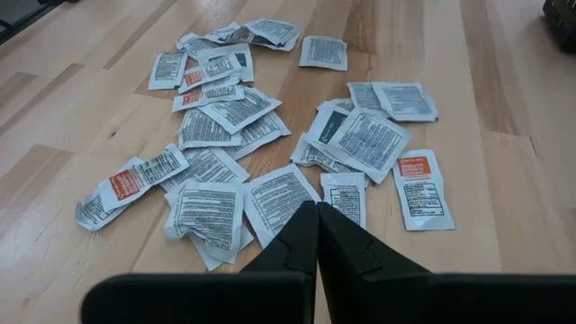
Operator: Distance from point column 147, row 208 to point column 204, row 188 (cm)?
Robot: Measured point to point, point column 204, row 188 and point column 147, row 208 are 4.3 cm apart.
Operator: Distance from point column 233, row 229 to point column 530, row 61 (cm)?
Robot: Measured point to point, point column 530, row 61 and point column 233, row 229 are 33.7 cm apart.
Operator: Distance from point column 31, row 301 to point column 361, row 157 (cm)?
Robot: Measured point to point, point column 361, row 157 and point column 31, row 301 are 22.3 cm apart.
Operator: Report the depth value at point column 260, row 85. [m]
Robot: Point column 260, row 85 is at a depth of 0.274 m.
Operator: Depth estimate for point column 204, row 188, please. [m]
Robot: From the lens, point column 204, row 188 is about 0.199 m away.
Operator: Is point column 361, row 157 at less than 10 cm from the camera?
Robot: Nope
